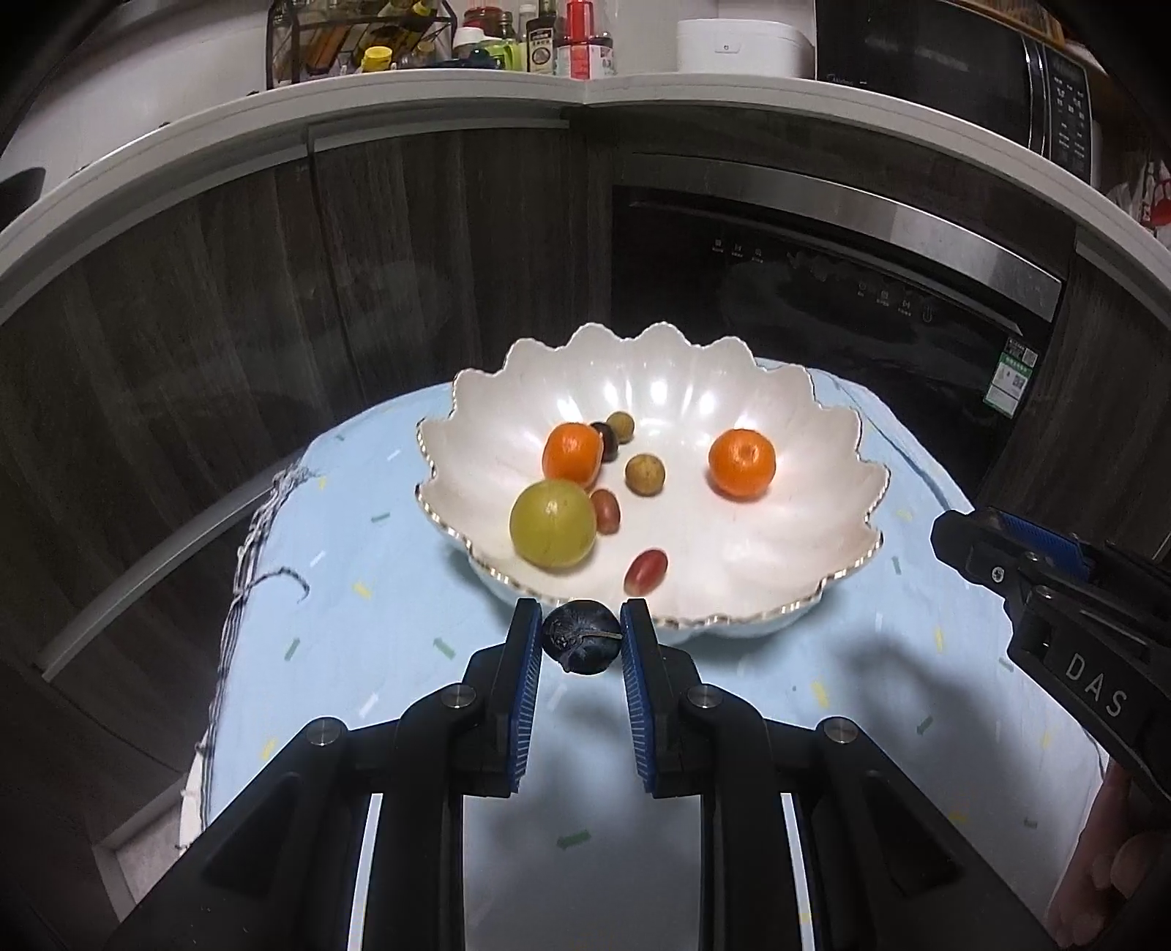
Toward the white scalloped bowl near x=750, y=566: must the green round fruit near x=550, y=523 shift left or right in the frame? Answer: right
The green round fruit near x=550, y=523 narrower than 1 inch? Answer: no
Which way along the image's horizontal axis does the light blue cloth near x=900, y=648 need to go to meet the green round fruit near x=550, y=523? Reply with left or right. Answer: left
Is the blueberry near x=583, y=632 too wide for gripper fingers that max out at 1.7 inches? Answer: no
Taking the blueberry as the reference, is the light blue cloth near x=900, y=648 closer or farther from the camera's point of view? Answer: farther
